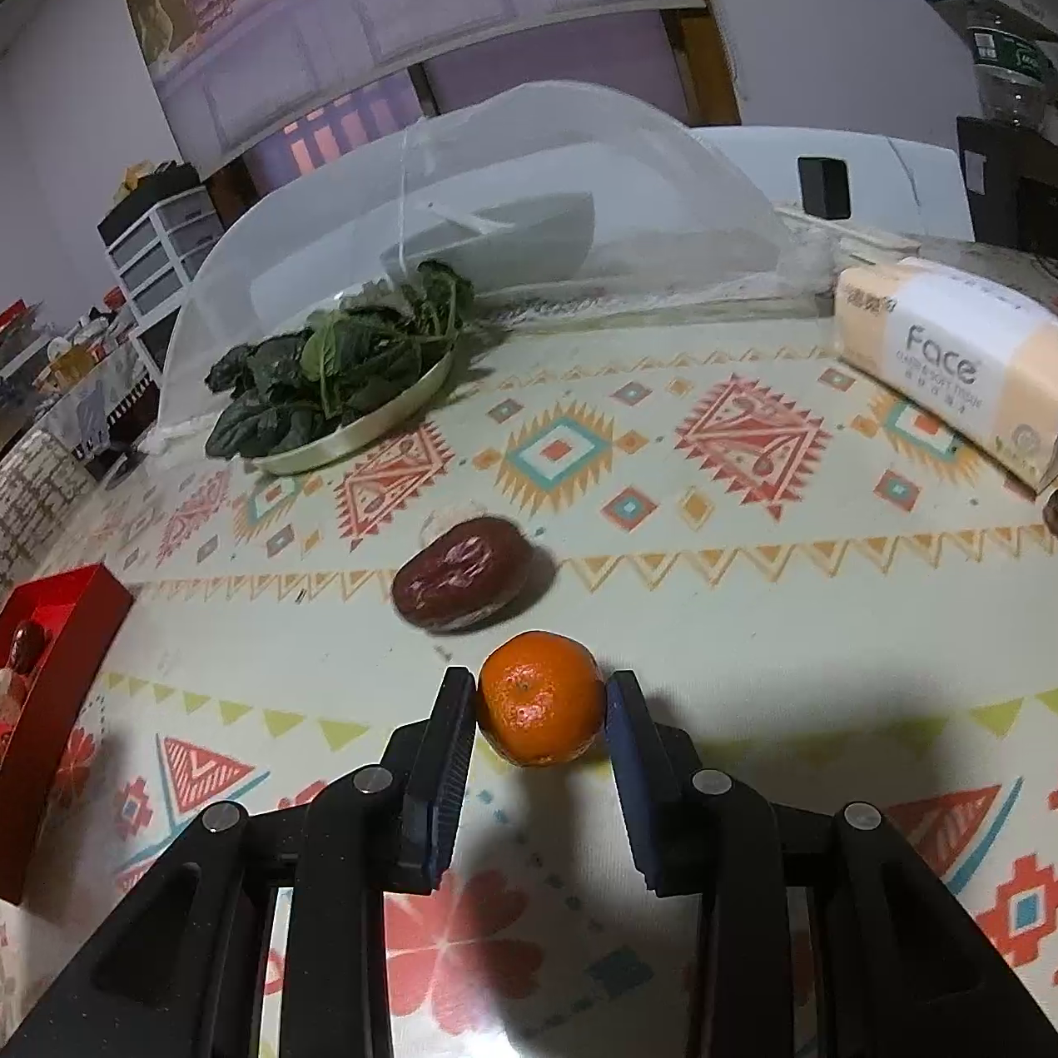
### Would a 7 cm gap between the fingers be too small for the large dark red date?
nope

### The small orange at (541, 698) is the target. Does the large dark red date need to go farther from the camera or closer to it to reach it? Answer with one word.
closer

